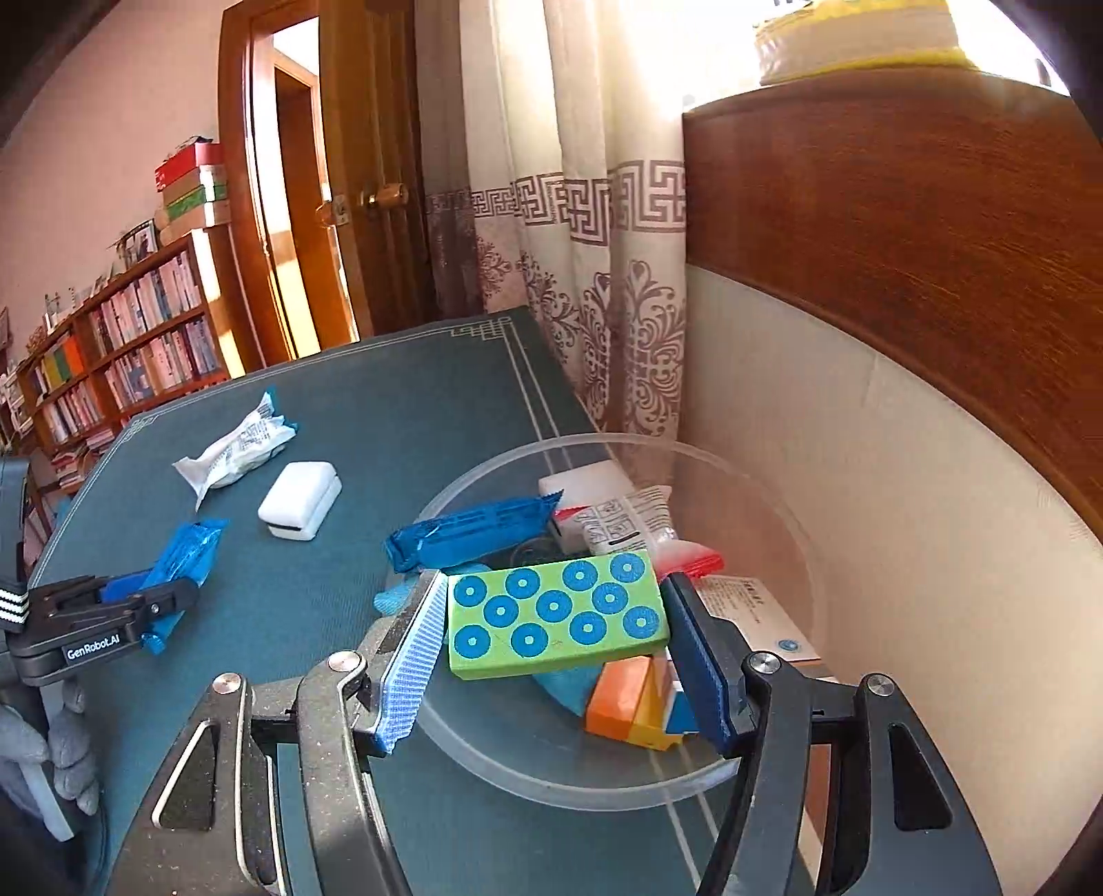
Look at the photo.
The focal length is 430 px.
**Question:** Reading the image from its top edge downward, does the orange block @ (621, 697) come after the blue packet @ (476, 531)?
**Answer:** yes

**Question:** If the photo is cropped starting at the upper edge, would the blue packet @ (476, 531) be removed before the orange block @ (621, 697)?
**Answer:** yes

